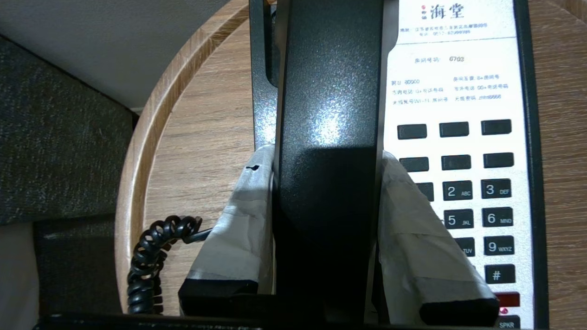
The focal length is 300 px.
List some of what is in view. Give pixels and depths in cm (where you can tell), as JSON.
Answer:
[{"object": "phone handset", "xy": [327, 91]}, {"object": "keys", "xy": [497, 189], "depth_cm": 15.4}]

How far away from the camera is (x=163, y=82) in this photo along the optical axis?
0.707 feet

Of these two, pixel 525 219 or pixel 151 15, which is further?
pixel 151 15

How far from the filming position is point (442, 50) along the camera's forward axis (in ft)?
0.521

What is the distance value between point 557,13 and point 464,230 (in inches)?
7.02

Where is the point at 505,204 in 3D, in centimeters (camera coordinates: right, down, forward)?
(11.0, 2.0, 15.4)

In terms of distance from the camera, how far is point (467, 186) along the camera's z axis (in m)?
0.155

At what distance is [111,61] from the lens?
55.3 centimetres

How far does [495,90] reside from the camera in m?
0.156

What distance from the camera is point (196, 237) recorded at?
195mm

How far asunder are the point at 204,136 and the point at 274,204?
4.93 inches

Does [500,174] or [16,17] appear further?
[16,17]

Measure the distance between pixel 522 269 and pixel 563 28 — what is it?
173 mm

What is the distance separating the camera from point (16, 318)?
1.361 ft

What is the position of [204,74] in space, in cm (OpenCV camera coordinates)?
(-6.5, -6.6, 22.2)

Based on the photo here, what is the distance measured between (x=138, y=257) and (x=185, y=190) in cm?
5.1

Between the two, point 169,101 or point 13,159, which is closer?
point 169,101

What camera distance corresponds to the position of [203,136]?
0.214m
